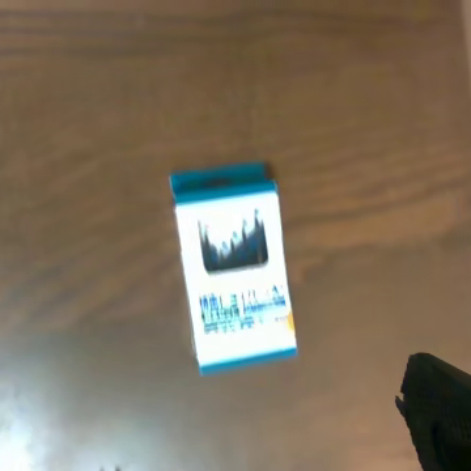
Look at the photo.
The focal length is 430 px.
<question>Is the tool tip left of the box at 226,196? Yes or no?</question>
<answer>yes</answer>
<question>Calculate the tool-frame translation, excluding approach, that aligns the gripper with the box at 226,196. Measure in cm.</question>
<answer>2.2 to the right, 3.3 down</answer>
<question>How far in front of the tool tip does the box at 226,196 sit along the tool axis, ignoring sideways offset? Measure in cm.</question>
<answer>22.0</answer>
